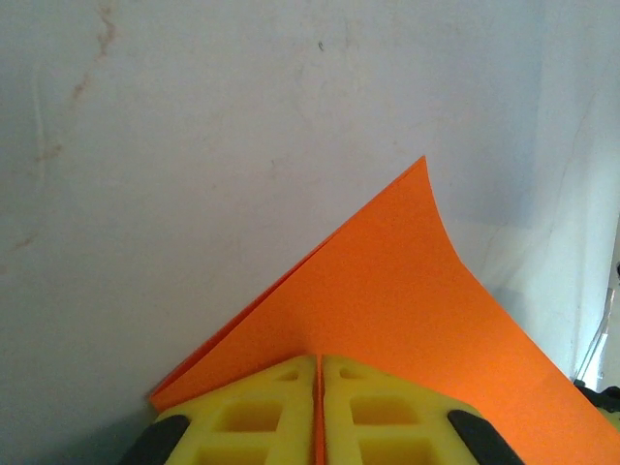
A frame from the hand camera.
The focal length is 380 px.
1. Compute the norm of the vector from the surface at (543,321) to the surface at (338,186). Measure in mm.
253
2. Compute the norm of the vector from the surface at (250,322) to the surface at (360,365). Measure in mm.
26
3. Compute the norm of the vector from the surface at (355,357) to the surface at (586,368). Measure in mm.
531
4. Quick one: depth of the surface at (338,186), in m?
0.092
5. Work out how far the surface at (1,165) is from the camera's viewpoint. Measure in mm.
47
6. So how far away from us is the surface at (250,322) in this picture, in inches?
3.2
